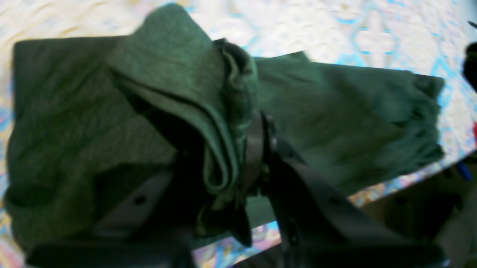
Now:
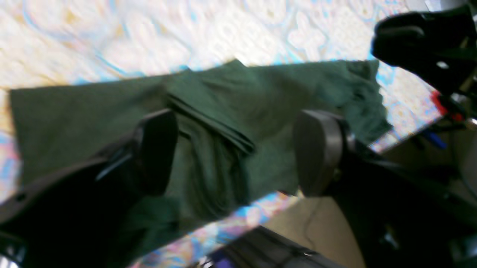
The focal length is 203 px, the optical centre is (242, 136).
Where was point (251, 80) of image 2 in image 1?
[315, 78]
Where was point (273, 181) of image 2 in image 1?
hidden
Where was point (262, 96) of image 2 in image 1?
[321, 99]
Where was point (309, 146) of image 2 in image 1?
on the gripper
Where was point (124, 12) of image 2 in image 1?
out of view
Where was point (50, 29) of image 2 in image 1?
out of view
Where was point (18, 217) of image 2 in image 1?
on the gripper
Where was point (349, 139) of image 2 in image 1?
on the gripper
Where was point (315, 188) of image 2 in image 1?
on the gripper
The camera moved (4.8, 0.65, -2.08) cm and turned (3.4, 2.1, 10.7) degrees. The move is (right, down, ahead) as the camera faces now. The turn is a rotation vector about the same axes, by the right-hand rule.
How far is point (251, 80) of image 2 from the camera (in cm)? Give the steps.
In image 1: (315, 78)
Lens distortion: small
Corrected for the turn = (315, 78) rotated by (-3.4, -2.1, -10.7) degrees = (295, 80)
Disparity in x = 295 - 251 = 44 px
Pixels from centre = 295 - 242 = 53 px
Depth = (focal length * move right - pixels from centre * move ahead) / disparity = (203 * 4.8 - 53 * (-2.08)) / 44 = (974.4 - (-110.24)) / 44 = 1084.64 / 44 = 24.7 cm
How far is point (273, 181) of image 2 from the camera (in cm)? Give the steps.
In image 1: hidden, so can't triangulate
Estimated depth ~ 24.5 cm
